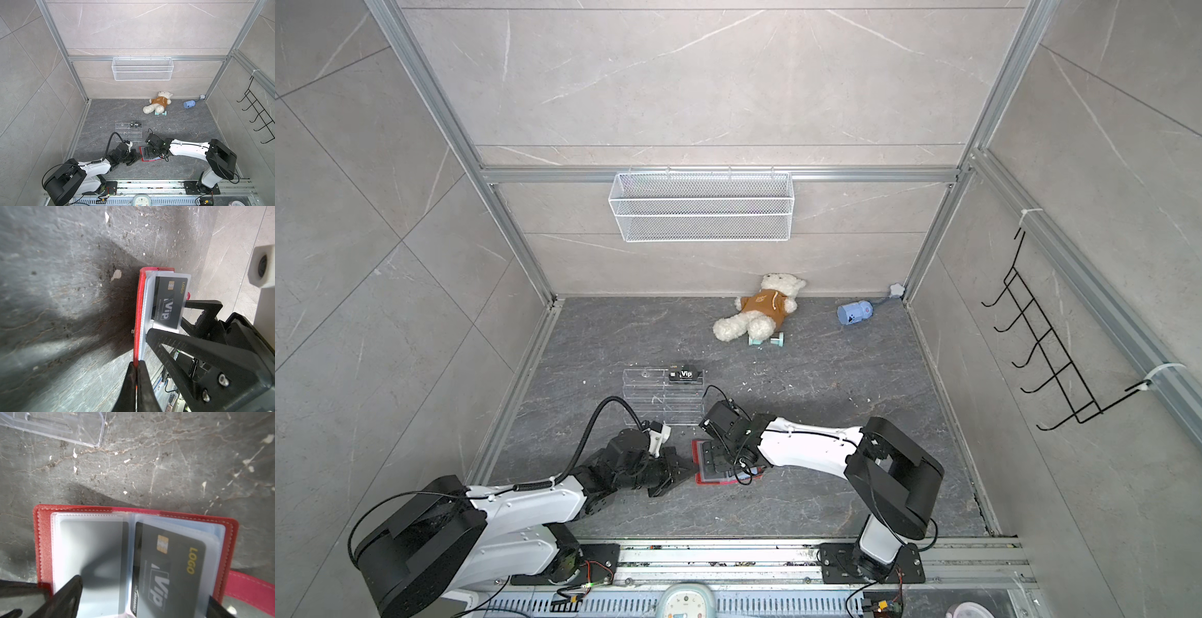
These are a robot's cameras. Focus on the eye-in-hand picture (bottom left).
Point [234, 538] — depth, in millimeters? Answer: 89 mm
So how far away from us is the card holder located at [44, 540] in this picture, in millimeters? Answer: 85 mm
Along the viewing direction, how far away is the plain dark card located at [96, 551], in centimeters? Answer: 9.1 cm
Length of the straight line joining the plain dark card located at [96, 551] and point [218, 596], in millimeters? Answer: 97 mm
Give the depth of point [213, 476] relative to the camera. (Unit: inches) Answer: 3.7 in
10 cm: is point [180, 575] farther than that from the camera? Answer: no
